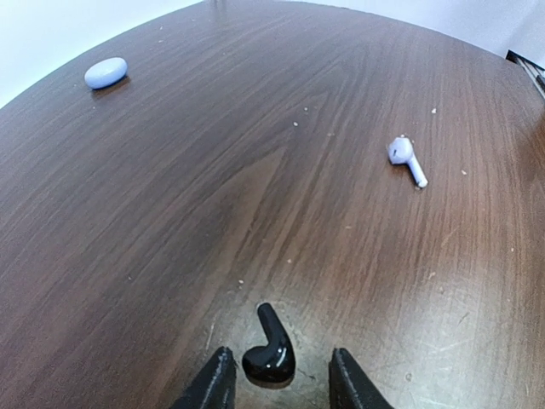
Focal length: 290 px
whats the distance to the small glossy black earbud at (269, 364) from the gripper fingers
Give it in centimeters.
0.6
